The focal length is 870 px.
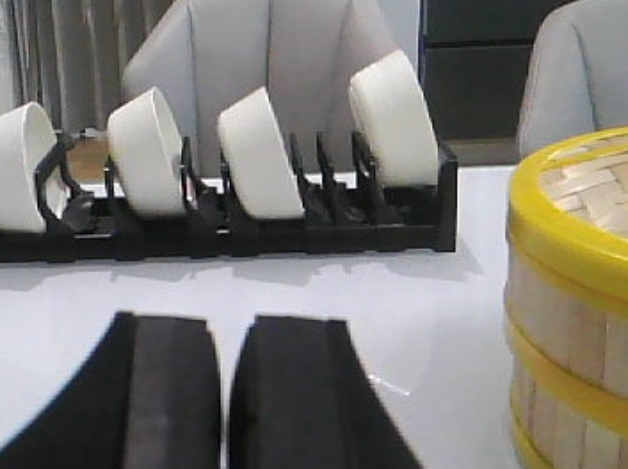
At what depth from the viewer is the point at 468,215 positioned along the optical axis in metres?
0.81

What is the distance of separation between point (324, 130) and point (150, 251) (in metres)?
0.84

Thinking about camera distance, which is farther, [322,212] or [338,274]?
[322,212]

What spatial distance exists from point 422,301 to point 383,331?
57mm

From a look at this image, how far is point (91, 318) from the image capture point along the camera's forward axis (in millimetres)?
616

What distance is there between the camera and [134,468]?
8.5cm

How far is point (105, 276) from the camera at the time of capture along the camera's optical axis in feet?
2.25

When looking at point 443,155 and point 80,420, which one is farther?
point 443,155

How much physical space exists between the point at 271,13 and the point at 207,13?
0.382ft

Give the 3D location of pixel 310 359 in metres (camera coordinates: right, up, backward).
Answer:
(-0.001, -0.015, -0.107)

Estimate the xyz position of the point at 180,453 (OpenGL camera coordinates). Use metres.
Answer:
(-0.013, -0.022, -0.088)

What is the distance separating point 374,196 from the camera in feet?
2.48

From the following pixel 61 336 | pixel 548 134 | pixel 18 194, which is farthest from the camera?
pixel 548 134

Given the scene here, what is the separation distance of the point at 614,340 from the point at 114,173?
45.5cm

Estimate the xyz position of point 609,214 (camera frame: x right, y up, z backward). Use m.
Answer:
(0.126, 0.009, -0.392)

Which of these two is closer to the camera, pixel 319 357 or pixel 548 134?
pixel 319 357

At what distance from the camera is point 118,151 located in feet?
2.31

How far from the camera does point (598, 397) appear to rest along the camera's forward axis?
392mm

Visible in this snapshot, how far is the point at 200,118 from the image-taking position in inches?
61.07

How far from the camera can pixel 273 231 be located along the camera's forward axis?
71.4 cm

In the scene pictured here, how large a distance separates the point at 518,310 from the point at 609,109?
0.74 m

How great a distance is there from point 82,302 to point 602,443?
0.38 metres

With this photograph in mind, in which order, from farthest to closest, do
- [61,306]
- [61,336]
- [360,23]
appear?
[360,23]
[61,306]
[61,336]
